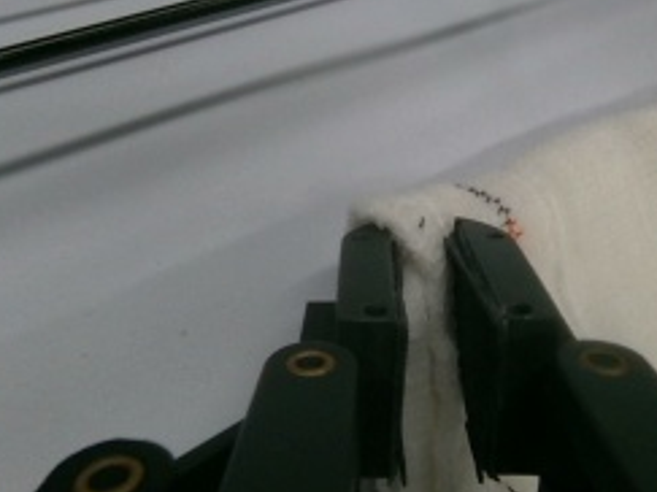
Operator: Find the distance between the surface at (298, 182) and the surface at (123, 252). Tell me briefly.
Robot: Straight line: 0.039 m.
Operator: What's the distance to the surface at (231, 93) from the camera position? Tell me briefly.
Robot: 0.137 m or so.
Operator: What is the distance between the surface at (163, 117) and the surface at (204, 469), measured point to point? Tell me briefly.
Robot: roughly 0.088 m
Operator: I want to know how far the surface at (231, 93) is from the surface at (214, 123). Tell me briefly.
Robot: ~0.009 m
Operator: Is it the case that the surface at (260, 36) lies farther from the camera than the surface at (123, 252)? Write 1 for yes and 0 for no.
Robot: 1
Operator: Give me the range from the camera to the surface at (163, 117). Tell me briefly.
Robot: Depth: 0.132 m.
Operator: Could you estimate how far the surface at (204, 469) is from the camera? Answer in a sentence.
Robot: I'd say 0.066 m.
